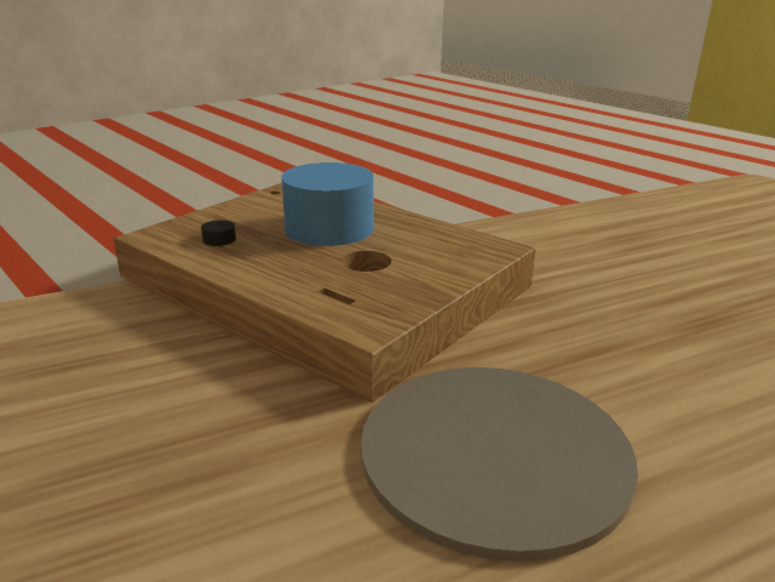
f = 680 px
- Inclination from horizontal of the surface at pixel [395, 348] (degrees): 89°
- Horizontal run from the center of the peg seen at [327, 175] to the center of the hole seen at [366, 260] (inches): 1.7 inches
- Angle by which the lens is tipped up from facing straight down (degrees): 63°
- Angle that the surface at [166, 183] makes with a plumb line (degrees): 90°
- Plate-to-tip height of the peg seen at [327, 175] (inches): 1.1 inches
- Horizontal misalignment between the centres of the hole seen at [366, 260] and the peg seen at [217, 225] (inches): 2.9 inches
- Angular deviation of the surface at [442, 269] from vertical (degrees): 90°
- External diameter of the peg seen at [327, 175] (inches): 1.7 inches
